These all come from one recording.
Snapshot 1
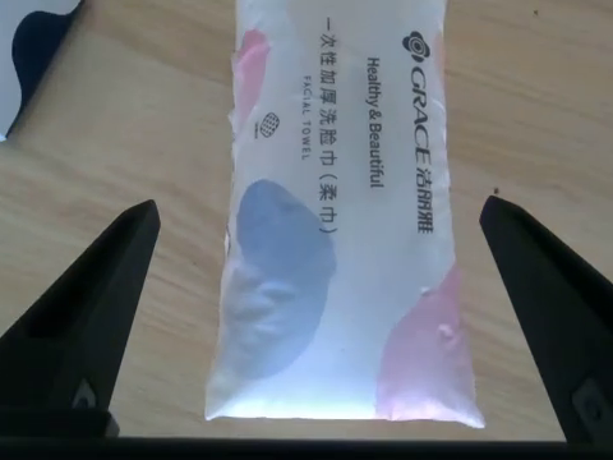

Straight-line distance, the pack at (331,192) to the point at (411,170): 3.2 cm.
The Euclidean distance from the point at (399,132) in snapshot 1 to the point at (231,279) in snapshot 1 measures 8.4 cm.
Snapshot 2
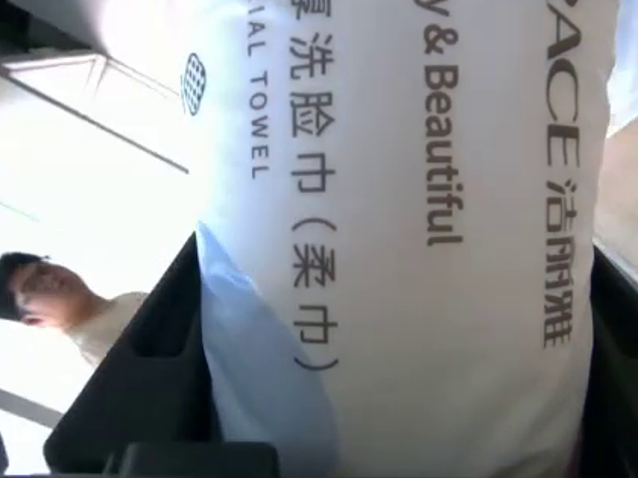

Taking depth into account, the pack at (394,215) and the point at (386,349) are 2.0 cm apart.
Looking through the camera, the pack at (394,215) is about 7.2 cm away.
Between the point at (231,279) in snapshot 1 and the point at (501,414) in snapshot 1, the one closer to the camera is the point at (231,279) in snapshot 1.
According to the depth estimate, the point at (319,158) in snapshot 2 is 7.2 cm from the camera.
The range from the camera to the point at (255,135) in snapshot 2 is 7.4 cm.
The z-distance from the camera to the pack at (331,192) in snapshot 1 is 14.9 cm.
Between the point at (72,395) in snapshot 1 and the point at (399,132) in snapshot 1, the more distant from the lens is the point at (399,132) in snapshot 1.
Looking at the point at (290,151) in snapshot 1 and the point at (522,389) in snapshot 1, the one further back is the point at (522,389) in snapshot 1.
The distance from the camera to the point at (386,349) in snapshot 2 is 7.4 cm.
